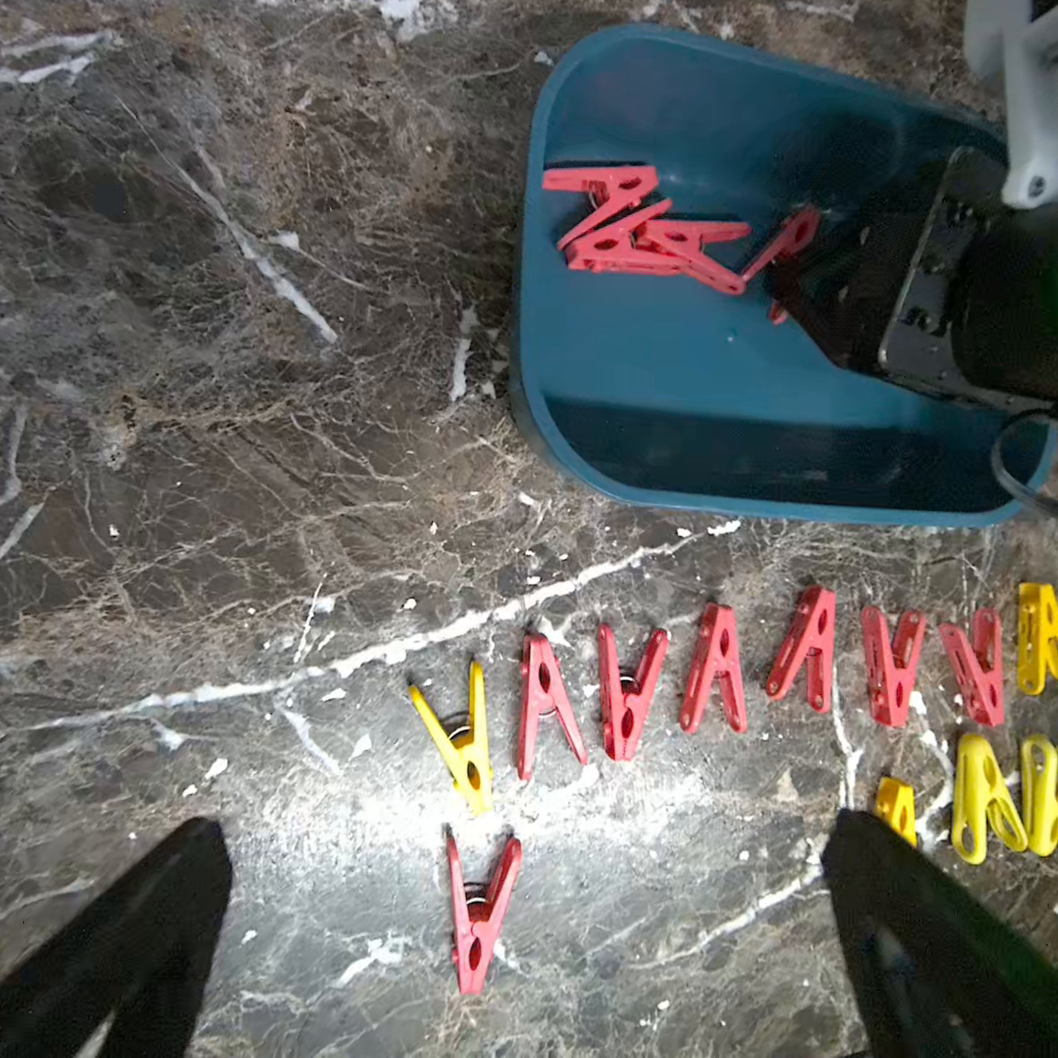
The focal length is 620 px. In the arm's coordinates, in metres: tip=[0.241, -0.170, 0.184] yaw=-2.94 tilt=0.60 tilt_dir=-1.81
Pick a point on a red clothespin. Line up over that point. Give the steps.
Red clothespin: at (807, 646)
Where the gripper would land: (408, 648)
Error right in the image ~ 0.186 m
Error up in the image ~ -0.006 m
Image right, in the arm's axes = (cos(yaw), sin(yaw)) = (cos(-2.94), sin(-2.94)) = (-0.980, -0.200)
Image up, in the arm's axes = (-sin(yaw), cos(yaw)) = (0.200, -0.980)
Move = error right * image right + error up * image up = 0.186 * (-0.980, -0.200) + (-0.006) * (0.200, -0.980) = (-0.183, -0.031) m
Target = tip + move = (0.241, -0.170) + (-0.183, -0.031) = (0.058, -0.201) m
Length of the move = sqrt((-0.183)**2 + (-0.031)**2) = 0.186 m
Lined up to begin with (within 0.02 m)? 0.186 >= 0.02, so no
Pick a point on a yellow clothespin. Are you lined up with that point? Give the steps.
Yellow clothespin: at (1046, 654)
Where the gripper would land: (408, 648)
Error right in the image ~ 0.354 m
Error up in the image ~ -0.021 m
Image right, in the arm's axes = (cos(yaw), sin(yaw)) = (cos(-2.94), sin(-2.94)) = (-0.980, -0.200)
Image up, in the arm's axes = (-sin(yaw), cos(yaw)) = (0.200, -0.980)
Move = error right * image right + error up * image up = 0.354 * (-0.980, -0.200) + (-0.021) * (0.200, -0.980) = (-0.351, -0.050) m
Target = tip + move = (0.241, -0.170) + (-0.351, -0.050) = (-0.110, -0.220) m
Length of the move = sqrt((-0.351)**2 + (-0.050)**2) = 0.355 m
Lined up (within 0.02 m)? 0.355 >= 0.02, so no
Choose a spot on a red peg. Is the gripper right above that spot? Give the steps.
Red peg: at (715, 646)
Where the gripper would land: (408, 648)
Error right in the image ~ 0.137 m
Error up in the image ~ -0.004 m
Image right, in the arm's axes = (cos(yaw), sin(yaw)) = (cos(-2.94), sin(-2.94)) = (-0.980, -0.200)
Image up, in the arm's axes = (-sin(yaw), cos(yaw)) = (0.200, -0.980)
Move = error right * image right + error up * image up = 0.137 * (-0.980, -0.200) + (-0.004) * (0.200, -0.980) = (-0.135, -0.023) m
Target = tip + move = (0.241, -0.170) + (-0.135, -0.023) = (0.106, -0.193) m
Length of the move = sqrt((-0.135)**2 + (-0.023)**2) = 0.137 m
Lined up (within 0.02 m)? 0.137 >= 0.02, so no
